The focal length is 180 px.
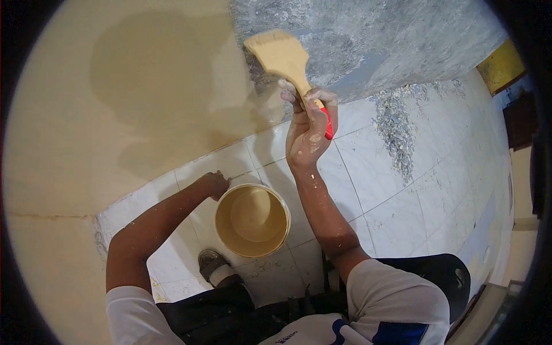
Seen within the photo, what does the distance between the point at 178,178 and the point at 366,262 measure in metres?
0.651

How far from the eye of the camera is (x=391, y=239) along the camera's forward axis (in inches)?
22.05

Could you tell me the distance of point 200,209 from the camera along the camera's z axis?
0.586m

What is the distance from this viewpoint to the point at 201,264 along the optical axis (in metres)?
0.545

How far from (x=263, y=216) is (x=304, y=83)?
1.392 ft

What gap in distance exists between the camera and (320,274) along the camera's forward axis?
0.540m

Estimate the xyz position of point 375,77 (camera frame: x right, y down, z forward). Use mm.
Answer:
(357, -341, 481)

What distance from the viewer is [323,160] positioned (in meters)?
0.611

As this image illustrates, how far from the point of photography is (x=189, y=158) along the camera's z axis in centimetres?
60.4

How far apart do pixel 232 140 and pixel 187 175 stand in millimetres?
217

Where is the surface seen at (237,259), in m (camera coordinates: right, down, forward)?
(-0.128, 0.297, 0.560)

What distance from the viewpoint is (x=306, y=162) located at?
0.824ft

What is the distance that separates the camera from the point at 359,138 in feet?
2.029

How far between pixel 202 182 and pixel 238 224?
20.0 cm

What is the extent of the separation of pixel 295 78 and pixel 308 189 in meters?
0.179

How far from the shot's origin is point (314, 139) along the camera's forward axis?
221mm

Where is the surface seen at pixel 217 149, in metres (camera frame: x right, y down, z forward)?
(-0.204, -0.090, 0.612)
